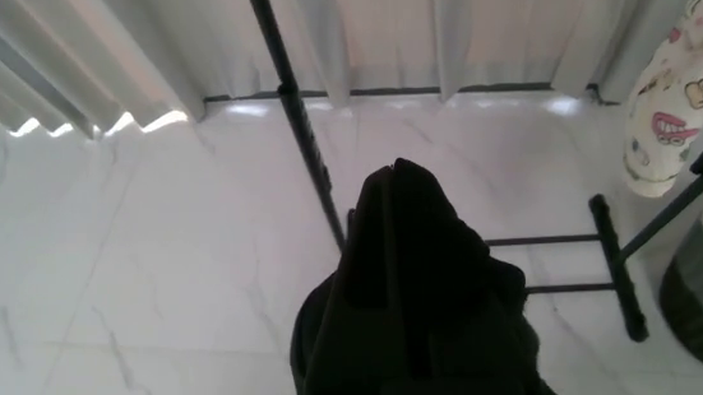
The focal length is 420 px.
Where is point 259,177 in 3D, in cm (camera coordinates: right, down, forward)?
(-31.2, -6.8, 141.7)

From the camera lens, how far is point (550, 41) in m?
1.298

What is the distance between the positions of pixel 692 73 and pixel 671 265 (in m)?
0.823

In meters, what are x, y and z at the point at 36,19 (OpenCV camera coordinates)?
(-0.957, -0.542, 1.244)

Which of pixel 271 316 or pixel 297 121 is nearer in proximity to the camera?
pixel 297 121

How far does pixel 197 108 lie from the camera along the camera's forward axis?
1569mm

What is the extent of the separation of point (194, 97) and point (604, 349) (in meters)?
1.535

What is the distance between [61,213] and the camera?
144.7 cm

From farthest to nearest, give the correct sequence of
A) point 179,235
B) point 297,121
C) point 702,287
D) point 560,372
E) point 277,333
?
point 179,235 → point 277,333 → point 560,372 → point 702,287 → point 297,121

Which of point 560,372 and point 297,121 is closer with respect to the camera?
point 297,121

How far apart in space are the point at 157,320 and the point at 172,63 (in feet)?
2.791

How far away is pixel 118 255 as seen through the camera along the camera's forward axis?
1335mm

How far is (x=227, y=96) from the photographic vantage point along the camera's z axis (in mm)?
1590

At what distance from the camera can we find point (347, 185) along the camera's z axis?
135.8 centimetres

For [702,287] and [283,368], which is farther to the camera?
[283,368]

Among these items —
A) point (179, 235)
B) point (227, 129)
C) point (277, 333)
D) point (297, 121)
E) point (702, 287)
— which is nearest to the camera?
point (297, 121)

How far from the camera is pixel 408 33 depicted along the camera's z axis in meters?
1.333

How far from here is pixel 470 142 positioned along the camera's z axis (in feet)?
4.522

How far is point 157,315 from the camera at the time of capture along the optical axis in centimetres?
121.5

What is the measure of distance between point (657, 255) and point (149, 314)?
57.04 inches

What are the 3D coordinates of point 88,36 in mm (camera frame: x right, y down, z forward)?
(-825, -508, 1287)

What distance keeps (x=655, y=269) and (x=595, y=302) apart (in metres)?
0.195

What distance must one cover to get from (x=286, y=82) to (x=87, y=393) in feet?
3.586
